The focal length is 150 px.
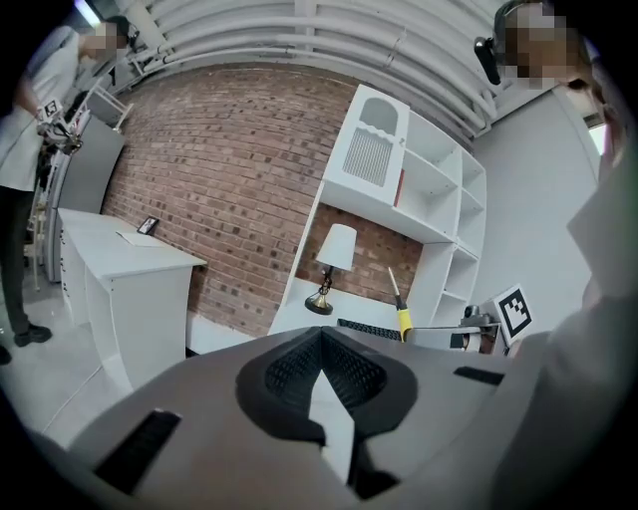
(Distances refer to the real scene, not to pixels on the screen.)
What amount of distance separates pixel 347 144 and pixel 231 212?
0.720 m

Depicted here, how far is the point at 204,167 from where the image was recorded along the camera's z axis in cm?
77.1

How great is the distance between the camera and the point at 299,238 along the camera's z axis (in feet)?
2.798

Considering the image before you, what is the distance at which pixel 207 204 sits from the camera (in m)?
0.788

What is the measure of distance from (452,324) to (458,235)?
59.0cm

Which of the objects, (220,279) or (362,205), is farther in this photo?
(220,279)

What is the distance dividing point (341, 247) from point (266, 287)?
0.519 meters

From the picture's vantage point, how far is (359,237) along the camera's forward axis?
88.2cm

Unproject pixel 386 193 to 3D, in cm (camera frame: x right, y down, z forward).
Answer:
(26.7, -24.8, 55.2)

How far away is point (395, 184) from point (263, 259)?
0.765 m

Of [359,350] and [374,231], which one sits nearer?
[359,350]

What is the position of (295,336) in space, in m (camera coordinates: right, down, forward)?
(-0.016, 0.053, 0.092)

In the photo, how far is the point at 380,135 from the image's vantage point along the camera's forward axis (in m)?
0.541

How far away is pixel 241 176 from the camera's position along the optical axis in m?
0.801

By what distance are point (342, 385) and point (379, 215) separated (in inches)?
29.15

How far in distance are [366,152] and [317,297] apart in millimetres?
663

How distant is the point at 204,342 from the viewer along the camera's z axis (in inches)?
32.04

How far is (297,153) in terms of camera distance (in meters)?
0.826

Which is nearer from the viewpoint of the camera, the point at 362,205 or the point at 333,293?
the point at 362,205

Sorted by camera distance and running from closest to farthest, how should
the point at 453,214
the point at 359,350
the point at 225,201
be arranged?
the point at 359,350
the point at 453,214
the point at 225,201

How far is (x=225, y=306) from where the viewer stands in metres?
0.827

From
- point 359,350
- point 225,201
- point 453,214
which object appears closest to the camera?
point 359,350

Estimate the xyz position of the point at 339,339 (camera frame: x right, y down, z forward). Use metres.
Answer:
(0.013, 0.054, 0.088)
